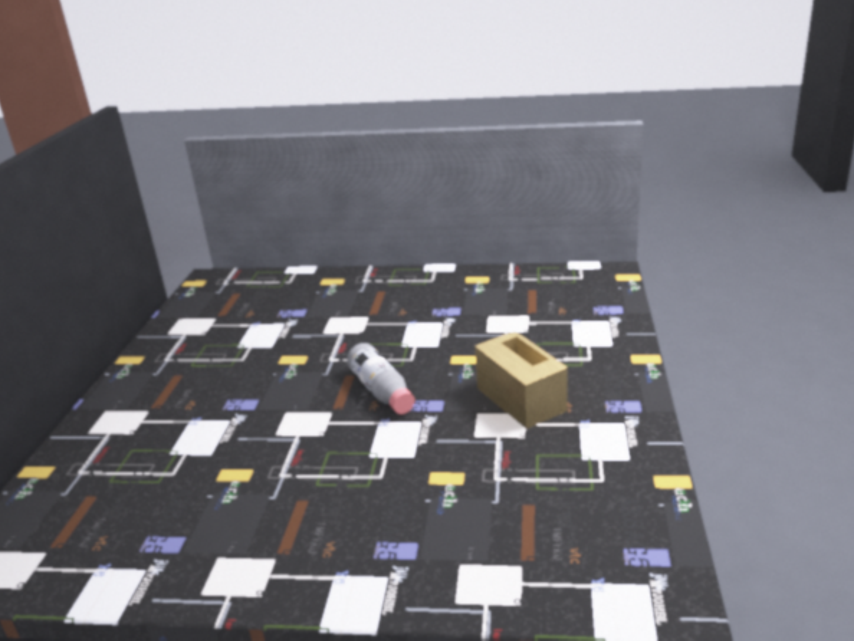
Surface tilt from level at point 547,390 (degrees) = 90
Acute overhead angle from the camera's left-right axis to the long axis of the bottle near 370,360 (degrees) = 62
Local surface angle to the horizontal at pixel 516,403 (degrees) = 90
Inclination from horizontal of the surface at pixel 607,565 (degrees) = 0
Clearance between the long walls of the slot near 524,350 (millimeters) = 27
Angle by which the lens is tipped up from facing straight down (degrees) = 61
